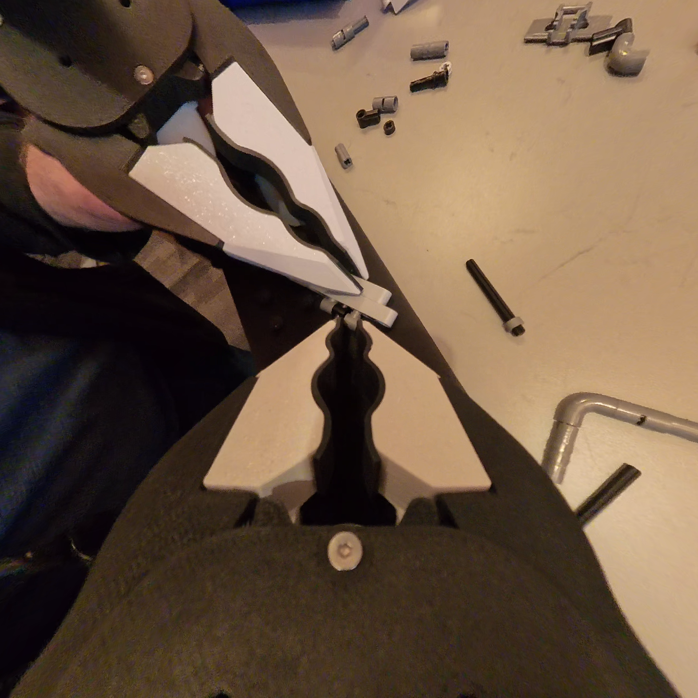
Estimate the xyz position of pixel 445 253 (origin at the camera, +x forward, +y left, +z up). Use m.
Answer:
(0.165, -0.055, 0.054)

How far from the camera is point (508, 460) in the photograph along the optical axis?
0.069 m

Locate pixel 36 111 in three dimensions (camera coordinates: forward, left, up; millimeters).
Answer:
(100, 106, 81)

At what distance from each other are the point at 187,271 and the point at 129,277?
5.758 ft

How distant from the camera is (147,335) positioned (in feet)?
0.756

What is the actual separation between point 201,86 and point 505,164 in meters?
0.152

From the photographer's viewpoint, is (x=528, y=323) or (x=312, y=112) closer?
(x=528, y=323)

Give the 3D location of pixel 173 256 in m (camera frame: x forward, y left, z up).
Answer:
(1.859, 1.116, 0.585)

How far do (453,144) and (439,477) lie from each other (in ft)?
0.633

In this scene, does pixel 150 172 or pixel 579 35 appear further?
pixel 579 35

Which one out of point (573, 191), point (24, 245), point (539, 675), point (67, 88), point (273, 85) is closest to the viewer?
point (539, 675)

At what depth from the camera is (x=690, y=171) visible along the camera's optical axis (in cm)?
12.7

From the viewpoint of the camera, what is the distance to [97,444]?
178 mm

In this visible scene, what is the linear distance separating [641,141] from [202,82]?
0.196 metres

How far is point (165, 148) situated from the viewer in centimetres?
11.4

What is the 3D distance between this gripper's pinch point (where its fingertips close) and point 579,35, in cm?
19.3

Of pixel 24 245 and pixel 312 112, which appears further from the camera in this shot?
pixel 312 112

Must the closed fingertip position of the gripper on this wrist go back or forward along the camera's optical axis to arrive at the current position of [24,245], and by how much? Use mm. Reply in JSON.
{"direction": "forward", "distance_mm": 25}

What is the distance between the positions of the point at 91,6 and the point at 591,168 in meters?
0.214

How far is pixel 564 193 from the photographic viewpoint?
0.479 feet

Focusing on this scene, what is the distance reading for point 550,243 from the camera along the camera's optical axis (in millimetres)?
144

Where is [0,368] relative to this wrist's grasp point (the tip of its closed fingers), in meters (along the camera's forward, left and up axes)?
(0.002, 0.185, -0.025)

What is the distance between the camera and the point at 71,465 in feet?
0.541

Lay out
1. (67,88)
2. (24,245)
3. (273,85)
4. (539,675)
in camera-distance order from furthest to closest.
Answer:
1. (24,245)
2. (273,85)
3. (67,88)
4. (539,675)

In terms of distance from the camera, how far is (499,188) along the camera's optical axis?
16.0 cm

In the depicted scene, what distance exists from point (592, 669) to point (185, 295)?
1.980 m

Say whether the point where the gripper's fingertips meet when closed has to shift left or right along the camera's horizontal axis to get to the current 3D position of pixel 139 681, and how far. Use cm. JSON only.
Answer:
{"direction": "left", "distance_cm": 2.7}
